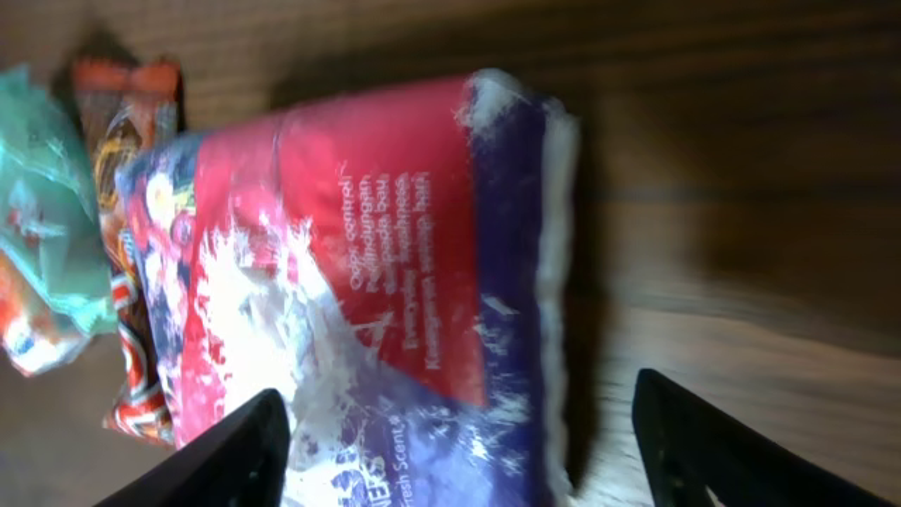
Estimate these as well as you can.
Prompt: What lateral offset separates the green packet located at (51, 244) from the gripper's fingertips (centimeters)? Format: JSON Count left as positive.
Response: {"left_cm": 17.0}

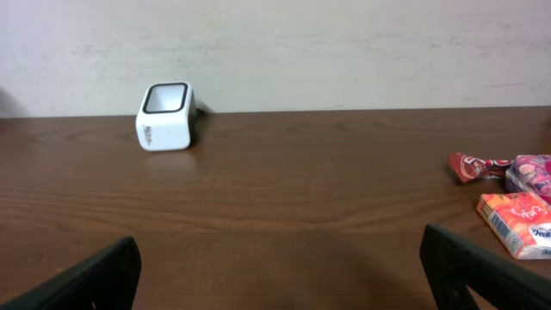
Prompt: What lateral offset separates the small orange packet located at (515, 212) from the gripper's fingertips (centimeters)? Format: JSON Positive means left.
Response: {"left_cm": -25.4}

